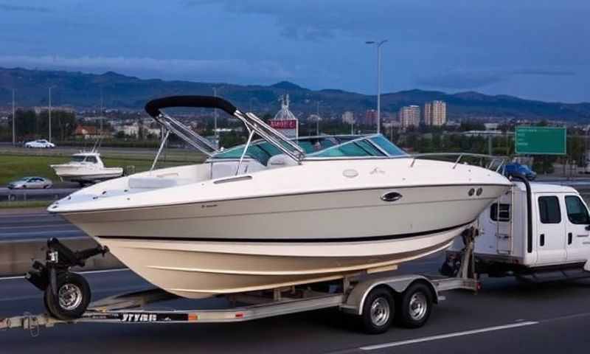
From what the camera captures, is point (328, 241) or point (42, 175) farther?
point (42, 175)

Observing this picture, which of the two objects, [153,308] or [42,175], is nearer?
[153,308]

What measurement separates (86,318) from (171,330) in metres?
2.10

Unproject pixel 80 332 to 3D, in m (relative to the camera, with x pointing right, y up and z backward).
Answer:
(-2.60, -1.88, -10.95)

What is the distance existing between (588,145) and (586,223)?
6563 cm

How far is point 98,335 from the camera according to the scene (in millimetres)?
10797

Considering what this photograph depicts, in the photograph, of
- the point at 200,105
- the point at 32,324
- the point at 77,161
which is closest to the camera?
the point at 32,324

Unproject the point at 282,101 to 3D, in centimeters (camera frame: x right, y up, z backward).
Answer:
(-41, 240, -2873)

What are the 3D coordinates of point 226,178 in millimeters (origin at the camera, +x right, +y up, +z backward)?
(-742, -20, -9734)

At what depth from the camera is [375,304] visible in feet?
36.5

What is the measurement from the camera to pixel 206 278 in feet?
32.7

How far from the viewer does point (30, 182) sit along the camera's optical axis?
169 feet

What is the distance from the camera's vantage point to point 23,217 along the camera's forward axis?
33.9 m

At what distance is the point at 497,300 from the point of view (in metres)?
14.0

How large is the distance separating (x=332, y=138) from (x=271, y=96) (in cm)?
3520

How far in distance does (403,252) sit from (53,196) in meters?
34.1

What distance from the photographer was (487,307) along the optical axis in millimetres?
13414

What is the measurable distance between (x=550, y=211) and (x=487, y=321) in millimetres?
2827

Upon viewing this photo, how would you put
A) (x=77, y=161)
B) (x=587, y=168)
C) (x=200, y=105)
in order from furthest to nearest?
(x=587, y=168), (x=77, y=161), (x=200, y=105)

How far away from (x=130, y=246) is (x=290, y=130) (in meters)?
14.4

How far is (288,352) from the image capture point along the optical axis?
33.3 ft

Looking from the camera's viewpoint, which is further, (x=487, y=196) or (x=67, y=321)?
(x=487, y=196)

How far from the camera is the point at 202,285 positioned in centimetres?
1001
